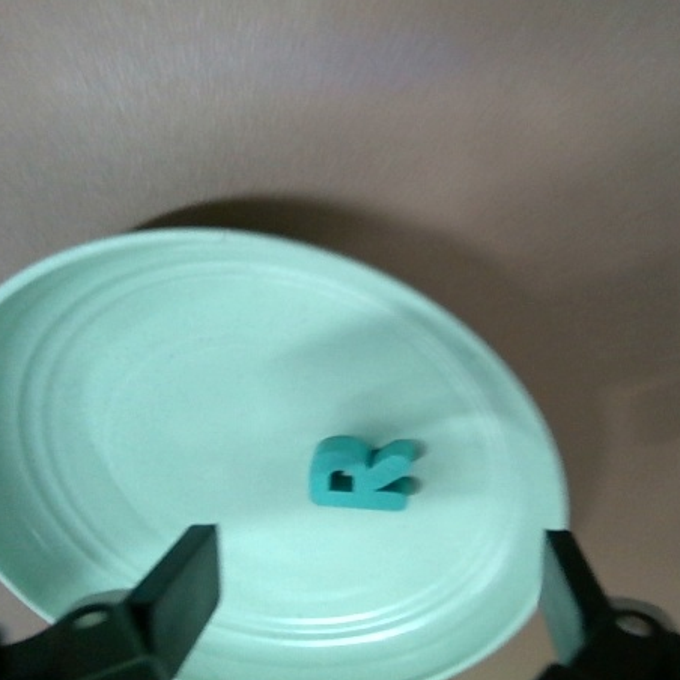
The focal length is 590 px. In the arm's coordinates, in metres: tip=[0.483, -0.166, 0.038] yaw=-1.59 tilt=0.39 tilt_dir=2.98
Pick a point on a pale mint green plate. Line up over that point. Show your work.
Pale mint green plate: pixel (158, 381)
Where the gripper would land: (392, 483)
Offset right in the picture ≈ -0.077 m
Offset up in the picture ≈ 0.034 m
Picture right, in the arm's axes = (cos(yaw), sin(yaw)) = (cos(-1.59), sin(-1.59)) = (-0.019, -1.000)
Picture up, in the arm's axes = (-sin(yaw), cos(yaw)) = (1.000, -0.019)
Move = offset right · picture right + offset up · picture up = -0.077 · (-0.019, -1.000) + 0.034 · (1.000, -0.019) = (0.035, 0.076) m
New position = tip + move = (0.483, -0.166) + (0.035, 0.076) = (0.518, -0.090) m
Length of the move = √(0.035² + 0.076²) = 0.084 m
Lined up already (within 0.02 m)? 0.084 ≥ 0.02, so no
